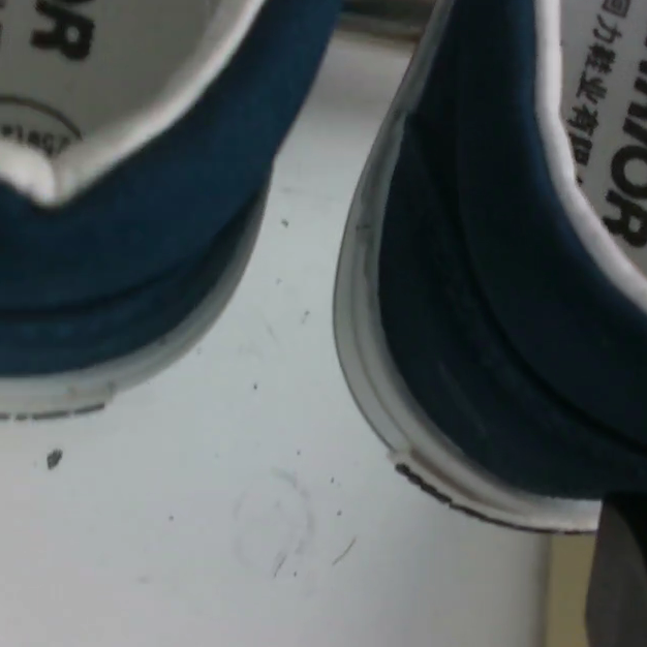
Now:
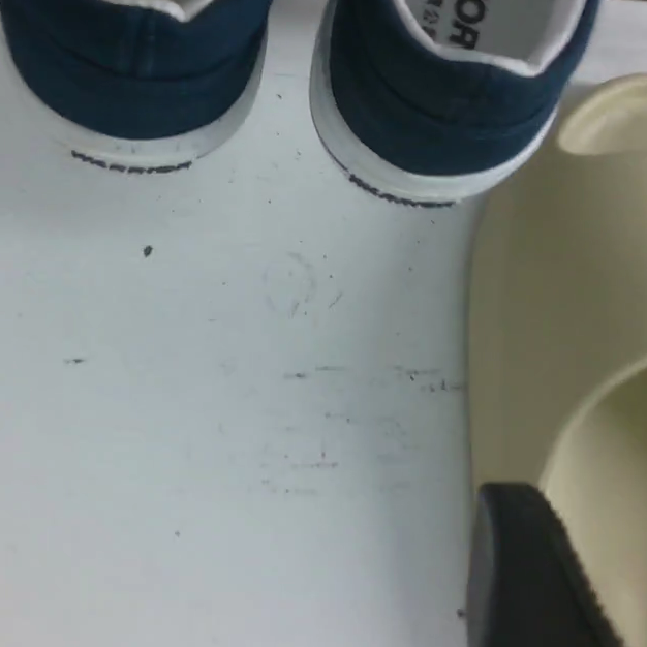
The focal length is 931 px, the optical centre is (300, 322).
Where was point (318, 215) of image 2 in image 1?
[328, 416]
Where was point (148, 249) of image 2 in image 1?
[55, 454]
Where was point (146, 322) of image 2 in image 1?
[40, 572]
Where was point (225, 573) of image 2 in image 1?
out of view
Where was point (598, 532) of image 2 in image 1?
out of view
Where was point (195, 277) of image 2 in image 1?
[128, 502]
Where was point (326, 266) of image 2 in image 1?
[332, 496]
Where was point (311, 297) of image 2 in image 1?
[305, 544]
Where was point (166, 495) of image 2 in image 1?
out of view
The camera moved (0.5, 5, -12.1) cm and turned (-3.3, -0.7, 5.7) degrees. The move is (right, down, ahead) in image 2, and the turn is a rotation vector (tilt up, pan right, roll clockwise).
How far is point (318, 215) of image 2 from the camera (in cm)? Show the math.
Match in image 1: (328, 416)
Lens distortion: small
With the camera's turn undone = (328, 416) rotated by (3.3, 0.7, -5.7) degrees = (346, 358)
Parallax in y = 358 - 215 = 143 px
Pixels from centre = 358 - 322 = 36 px
Depth = (focal length * move down - pixels from centre * move ahead) / parallax = (931 * 5 - 36 * (-12.1)) / 143 = (4655 - (-435.6)) / 143 = 5090.6 / 143 = 35.6 cm
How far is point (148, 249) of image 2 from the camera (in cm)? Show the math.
Match in image 1: (55, 454)
Lens distortion: small
With the camera's turn undone = (55, 454) rotated by (3.3, 0.7, -5.7) degrees = (80, 422)
Parallax in y = 422 - 249 = 173 px
Pixels from centre = 422 - 322 = 100 px
Depth = (focal length * move down - pixels from centre * move ahead) / parallax = (931 * 5 - 100 * (-12.1)) / 173 = (4655 - (-1210)) / 173 = 5865 / 173 = 33.9 cm
